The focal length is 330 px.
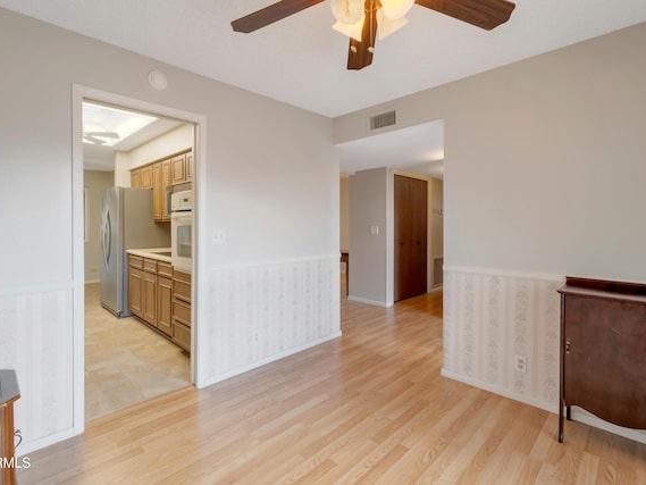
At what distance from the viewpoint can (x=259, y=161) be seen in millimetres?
2916

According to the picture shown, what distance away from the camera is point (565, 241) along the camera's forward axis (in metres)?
2.25

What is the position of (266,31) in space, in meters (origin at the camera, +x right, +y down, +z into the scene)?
(-0.34, -1.26, 1.96)

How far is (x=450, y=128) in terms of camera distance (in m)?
2.74

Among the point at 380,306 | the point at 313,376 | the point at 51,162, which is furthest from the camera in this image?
the point at 380,306

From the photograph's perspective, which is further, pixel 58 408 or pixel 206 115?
pixel 206 115

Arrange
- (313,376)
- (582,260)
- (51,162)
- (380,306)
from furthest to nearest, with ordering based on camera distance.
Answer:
(380,306)
(313,376)
(582,260)
(51,162)

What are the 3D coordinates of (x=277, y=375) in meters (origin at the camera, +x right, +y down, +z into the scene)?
(-0.39, 1.13, 2.79)

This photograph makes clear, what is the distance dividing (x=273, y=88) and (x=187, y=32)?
90 cm

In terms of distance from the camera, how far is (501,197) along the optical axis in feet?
8.21

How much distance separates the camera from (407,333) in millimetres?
3897

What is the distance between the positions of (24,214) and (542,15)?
3074 mm

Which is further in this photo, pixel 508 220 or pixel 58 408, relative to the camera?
pixel 508 220

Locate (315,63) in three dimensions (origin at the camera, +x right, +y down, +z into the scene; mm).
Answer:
(-59, -1281, 2354)

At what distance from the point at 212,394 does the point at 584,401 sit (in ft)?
7.88

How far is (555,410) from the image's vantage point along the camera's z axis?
2.29 m

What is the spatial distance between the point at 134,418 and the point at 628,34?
389 centimetres

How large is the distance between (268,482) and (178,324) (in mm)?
2042

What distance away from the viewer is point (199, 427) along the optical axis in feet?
6.72

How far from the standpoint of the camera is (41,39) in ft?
5.95

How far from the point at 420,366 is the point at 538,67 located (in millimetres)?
2488

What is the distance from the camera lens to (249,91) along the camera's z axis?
282 cm

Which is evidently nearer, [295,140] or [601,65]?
[601,65]
